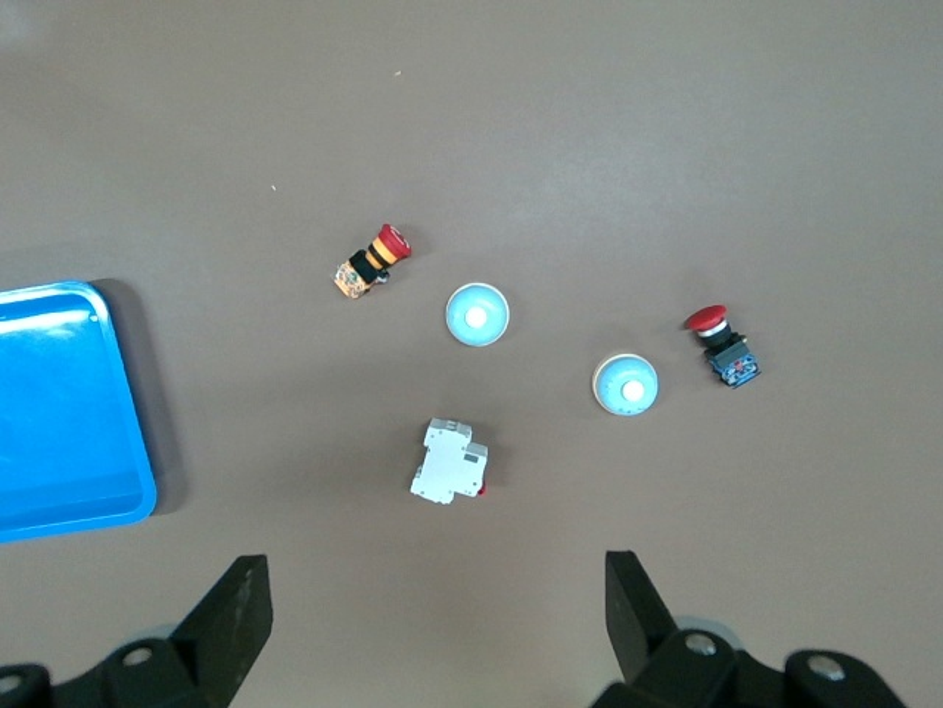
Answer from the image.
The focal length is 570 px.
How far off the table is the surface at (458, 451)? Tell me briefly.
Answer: Measured up from the table, the surface at (458, 451) is at 34 millimeters.
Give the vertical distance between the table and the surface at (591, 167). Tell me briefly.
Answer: Relative to the table, the height of the surface at (591, 167) is 0 millimeters.
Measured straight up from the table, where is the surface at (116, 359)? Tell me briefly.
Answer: The surface at (116, 359) is 33 millimeters above the table.
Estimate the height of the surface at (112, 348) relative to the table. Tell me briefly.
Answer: The surface at (112, 348) is 33 millimeters above the table.
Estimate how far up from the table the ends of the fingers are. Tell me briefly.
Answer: The fingertips are 431 millimeters off the table.
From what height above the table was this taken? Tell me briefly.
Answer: The lens's height over the table is 582 millimeters.
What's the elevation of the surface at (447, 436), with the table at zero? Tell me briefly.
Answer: The surface at (447, 436) is 33 millimeters above the table.
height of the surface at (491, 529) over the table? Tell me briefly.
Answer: Measured up from the table, the surface at (491, 529) is at 0 millimeters.
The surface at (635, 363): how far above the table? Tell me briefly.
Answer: The surface at (635, 363) is 24 millimeters above the table.
